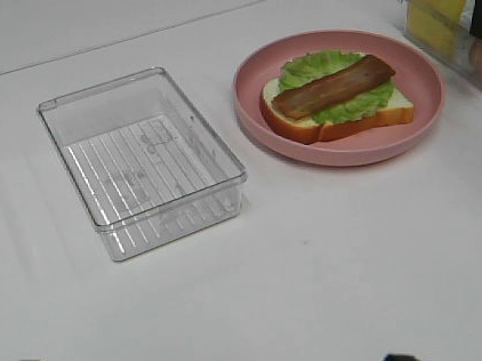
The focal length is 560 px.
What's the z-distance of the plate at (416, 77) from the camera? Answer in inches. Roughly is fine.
Estimated at 23 inches.
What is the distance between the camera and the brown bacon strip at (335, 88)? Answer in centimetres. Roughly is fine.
It's about 55 centimetres away.
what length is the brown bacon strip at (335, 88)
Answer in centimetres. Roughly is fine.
It's 12 centimetres long.
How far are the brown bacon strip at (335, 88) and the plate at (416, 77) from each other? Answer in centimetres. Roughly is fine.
The distance is about 10 centimetres.
